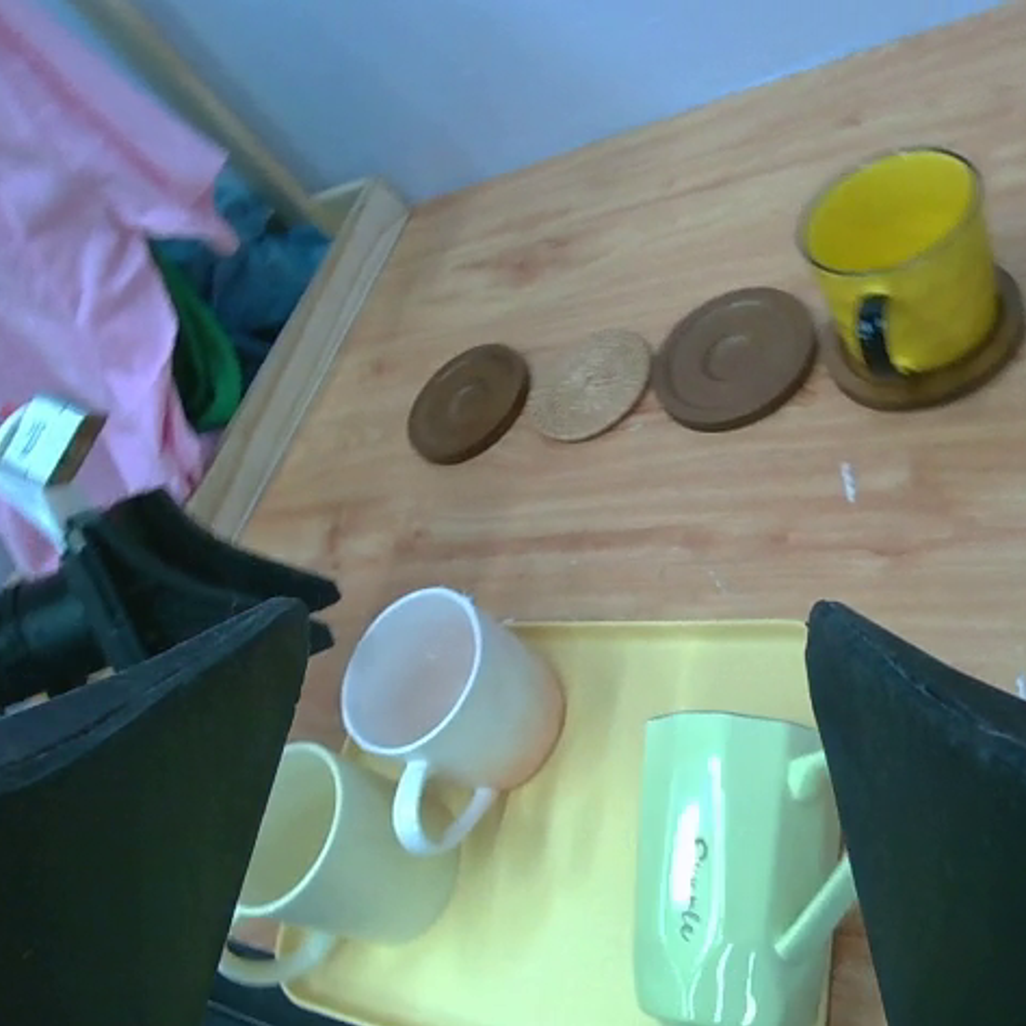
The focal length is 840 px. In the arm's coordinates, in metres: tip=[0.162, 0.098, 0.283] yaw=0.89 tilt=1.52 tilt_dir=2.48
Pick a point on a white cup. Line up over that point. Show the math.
White cup: pixel (327, 875)
Going straight down, the gripper lands at: (873, 920)
Error right in the image: about -0.222 m
Error up in the image: about 0.025 m
Image right, in the arm's axes = (cos(yaw), sin(yaw)) = (cos(0.89), sin(0.89)) = (0.629, 0.777)
Image up, in the arm's axes = (-sin(yaw), cos(yaw)) = (-0.777, 0.629)
Move = error right * image right + error up * image up = -0.222 * (0.629, 0.777) + 0.025 * (-0.777, 0.629) = (-0.159, -0.157) m
Target = tip + move = (0.162, 0.098) + (-0.159, -0.157) = (0.003, -0.059) m
Length of the move = sqrt((-0.159)^2 + (-0.157)^2) = 0.223 m
Lined up already (within 0.02 m)? 0.223 >= 0.02, so no
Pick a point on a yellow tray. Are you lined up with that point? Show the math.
Yellow tray: pixel (524, 957)
Going straight down, the gripper lands at: (873, 920)
Error right in the image: about -0.168 m
Error up in the image: about 0.001 m
Image right, in the arm's axes = (cos(yaw), sin(yaw)) = (cos(0.89), sin(0.89)) = (0.629, 0.777)
Image up, in the arm's axes = (-sin(yaw), cos(yaw)) = (-0.777, 0.629)
Move = error right * image right + error up * image up = -0.168 * (0.629, 0.777) + 0.001 * (-0.777, 0.629) = (-0.106, -0.130) m
Target = tip + move = (0.162, 0.098) + (-0.106, -0.130) = (0.056, -0.032) m
Length of the move = sqrt((-0.106)^2 + (-0.130)^2) = 0.168 m
Lined up (within 0.02 m)? 0.168 >= 0.02, so no
